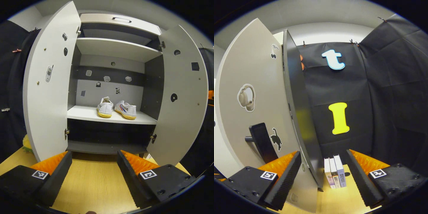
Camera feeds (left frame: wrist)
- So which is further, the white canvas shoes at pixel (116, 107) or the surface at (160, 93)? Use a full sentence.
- Of the pair the white canvas shoes at pixel (116, 107) and the surface at (160, 93), the one farther out is the white canvas shoes at pixel (116, 107).
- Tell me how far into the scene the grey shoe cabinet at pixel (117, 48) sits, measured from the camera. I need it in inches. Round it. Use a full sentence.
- The distance between the lens and the grey shoe cabinet at pixel (117, 48) is 19 inches.
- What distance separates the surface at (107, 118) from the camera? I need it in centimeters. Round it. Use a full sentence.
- The range from the camera to the surface at (107, 118) is 44 centimeters.
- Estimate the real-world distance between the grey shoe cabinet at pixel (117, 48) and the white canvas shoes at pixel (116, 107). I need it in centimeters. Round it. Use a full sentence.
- In the real scene, the grey shoe cabinet at pixel (117, 48) and the white canvas shoes at pixel (116, 107) are separated by 43 centimeters, point to point.
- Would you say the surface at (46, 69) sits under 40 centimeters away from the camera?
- Yes
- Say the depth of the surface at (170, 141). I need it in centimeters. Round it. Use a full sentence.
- The surface at (170, 141) lies at roughly 31 centimeters from the camera.
